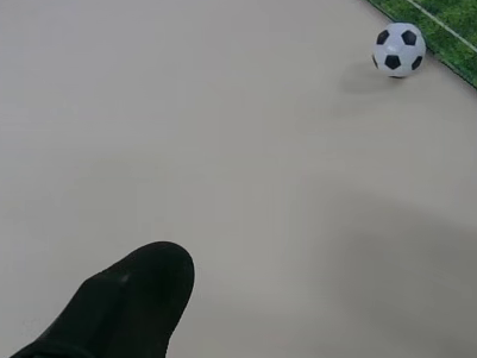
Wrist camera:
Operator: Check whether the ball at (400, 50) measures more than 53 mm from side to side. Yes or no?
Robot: No.
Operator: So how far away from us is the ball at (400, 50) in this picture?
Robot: About 218 mm.
